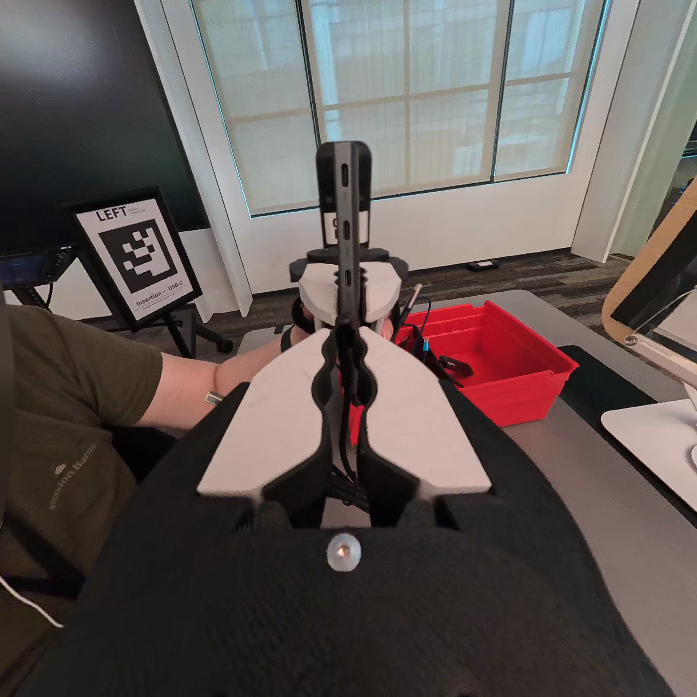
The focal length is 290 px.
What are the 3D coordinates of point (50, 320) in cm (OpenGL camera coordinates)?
(-36.1, 3.4, -35.4)

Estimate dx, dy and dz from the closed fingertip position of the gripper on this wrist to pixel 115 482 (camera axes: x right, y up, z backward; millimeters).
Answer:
(-289, -174, -219)

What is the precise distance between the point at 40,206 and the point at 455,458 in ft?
5.954

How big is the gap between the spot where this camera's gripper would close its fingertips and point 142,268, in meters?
0.848

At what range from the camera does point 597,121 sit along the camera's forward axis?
250.8 centimetres

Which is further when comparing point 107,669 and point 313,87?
point 313,87

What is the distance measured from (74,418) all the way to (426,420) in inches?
17.30

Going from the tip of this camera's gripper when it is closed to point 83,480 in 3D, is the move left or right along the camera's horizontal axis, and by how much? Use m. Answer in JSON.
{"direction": "left", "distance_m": 0.295}

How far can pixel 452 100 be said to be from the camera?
94.80 inches

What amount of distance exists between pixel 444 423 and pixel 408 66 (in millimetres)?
3152

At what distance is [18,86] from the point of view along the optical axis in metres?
1.007

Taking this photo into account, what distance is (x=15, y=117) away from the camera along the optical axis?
41.20 inches

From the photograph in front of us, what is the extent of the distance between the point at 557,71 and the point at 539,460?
344.1cm

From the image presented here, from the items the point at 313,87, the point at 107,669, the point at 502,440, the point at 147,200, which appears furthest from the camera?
the point at 313,87

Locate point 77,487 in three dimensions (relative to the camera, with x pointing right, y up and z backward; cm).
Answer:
(-29.7, -15.2, -32.1)

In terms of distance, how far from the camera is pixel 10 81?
999 millimetres

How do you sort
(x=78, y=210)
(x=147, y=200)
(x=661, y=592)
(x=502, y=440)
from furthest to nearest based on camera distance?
1. (x=147, y=200)
2. (x=78, y=210)
3. (x=661, y=592)
4. (x=502, y=440)

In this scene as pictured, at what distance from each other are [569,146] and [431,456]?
3738 mm

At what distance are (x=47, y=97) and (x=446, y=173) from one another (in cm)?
265.7

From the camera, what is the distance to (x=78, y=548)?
306mm

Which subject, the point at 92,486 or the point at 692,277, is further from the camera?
the point at 92,486

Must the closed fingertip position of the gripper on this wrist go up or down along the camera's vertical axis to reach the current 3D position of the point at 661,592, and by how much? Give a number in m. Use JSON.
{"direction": "down", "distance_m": 0.221}

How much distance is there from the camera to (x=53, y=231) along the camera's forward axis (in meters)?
1.248

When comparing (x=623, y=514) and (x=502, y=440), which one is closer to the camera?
(x=502, y=440)

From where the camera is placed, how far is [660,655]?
22.7 cm

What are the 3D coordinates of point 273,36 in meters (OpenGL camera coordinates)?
(-0.545, 2.259, -2.117)

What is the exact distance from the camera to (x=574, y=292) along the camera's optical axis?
2325mm
